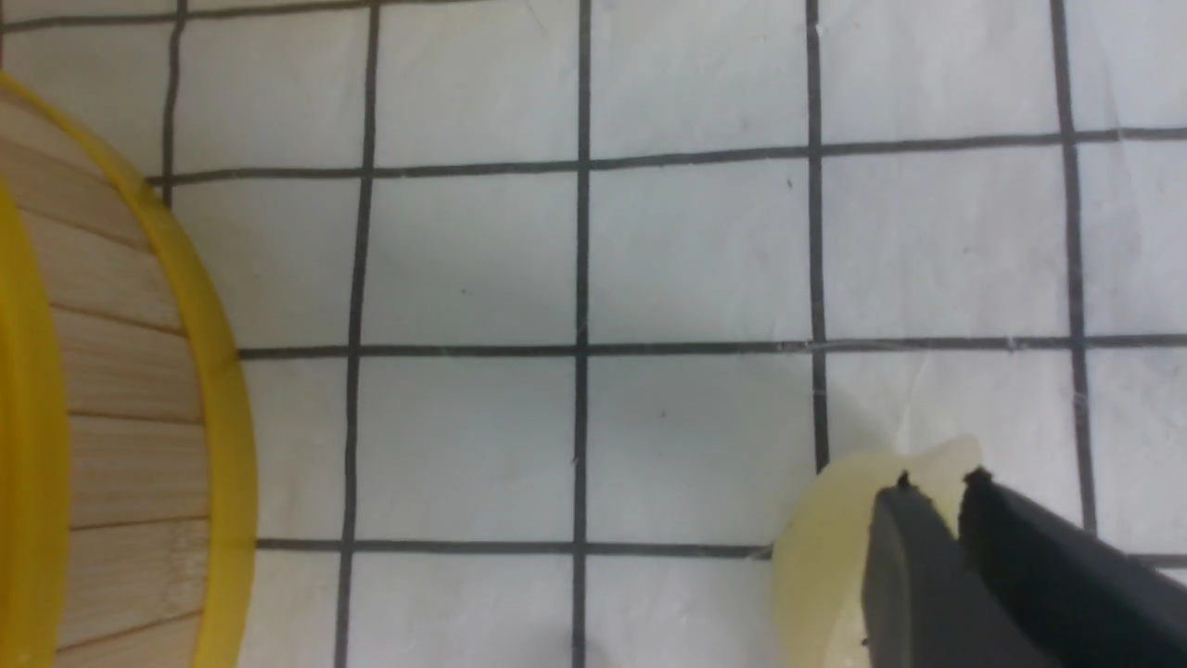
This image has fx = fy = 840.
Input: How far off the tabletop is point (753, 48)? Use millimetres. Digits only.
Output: 0
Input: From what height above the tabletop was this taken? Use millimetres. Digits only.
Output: 180
